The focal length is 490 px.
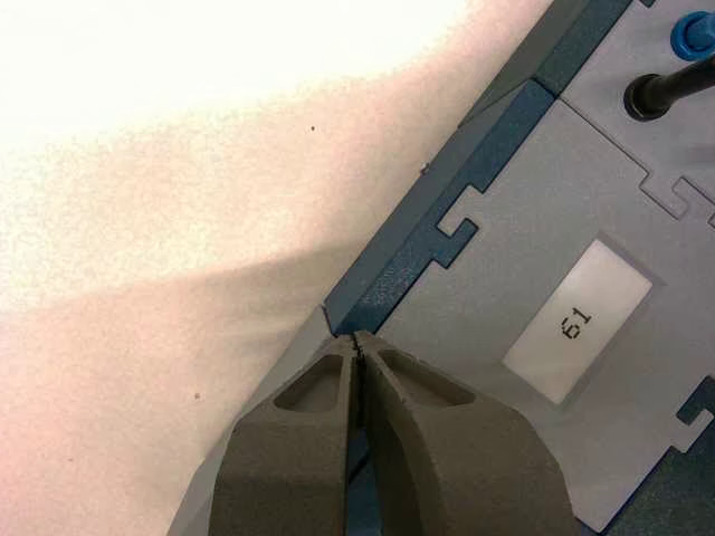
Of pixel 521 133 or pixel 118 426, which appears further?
pixel 118 426

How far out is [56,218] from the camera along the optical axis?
0.698ft

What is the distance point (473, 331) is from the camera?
0.508ft

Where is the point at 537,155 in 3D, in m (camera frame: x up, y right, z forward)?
(0.035, 0.055, 0.154)

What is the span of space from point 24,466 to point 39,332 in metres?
0.07

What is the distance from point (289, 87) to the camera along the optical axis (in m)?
0.22

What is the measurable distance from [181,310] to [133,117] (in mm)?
91

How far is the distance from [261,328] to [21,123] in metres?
0.14

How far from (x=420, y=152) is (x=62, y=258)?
6.85 inches

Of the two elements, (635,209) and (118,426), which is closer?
(635,209)

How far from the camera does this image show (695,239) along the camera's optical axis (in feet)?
0.54

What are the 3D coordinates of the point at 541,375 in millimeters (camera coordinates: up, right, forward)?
(-35, 59, 159)

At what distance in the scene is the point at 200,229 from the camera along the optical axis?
8.65 inches

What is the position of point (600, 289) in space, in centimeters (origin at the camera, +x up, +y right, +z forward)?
(-0.7, 7.7, 16.0)

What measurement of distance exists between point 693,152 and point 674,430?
9.1cm

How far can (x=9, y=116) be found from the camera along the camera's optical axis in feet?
0.68

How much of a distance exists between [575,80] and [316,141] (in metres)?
0.11

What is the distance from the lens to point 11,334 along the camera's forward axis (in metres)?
0.22

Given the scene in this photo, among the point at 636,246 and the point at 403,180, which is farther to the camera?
the point at 403,180

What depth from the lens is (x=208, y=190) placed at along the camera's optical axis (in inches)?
8.59

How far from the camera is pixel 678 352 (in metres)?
0.17
